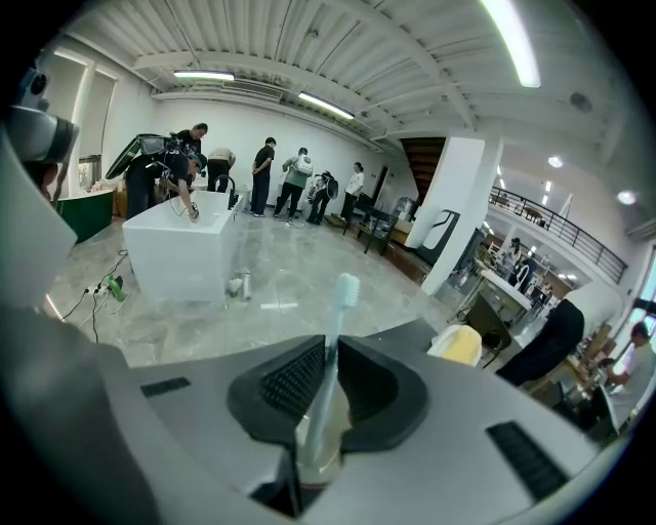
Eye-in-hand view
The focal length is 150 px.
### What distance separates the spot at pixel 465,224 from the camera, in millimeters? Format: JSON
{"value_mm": 1636}

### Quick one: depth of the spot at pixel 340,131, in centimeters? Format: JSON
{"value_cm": 310.7}

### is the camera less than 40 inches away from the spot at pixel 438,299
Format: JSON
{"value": false}

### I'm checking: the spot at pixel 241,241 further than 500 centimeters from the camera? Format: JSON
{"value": false}

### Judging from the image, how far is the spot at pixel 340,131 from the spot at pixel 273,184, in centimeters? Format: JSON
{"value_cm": 209.5}

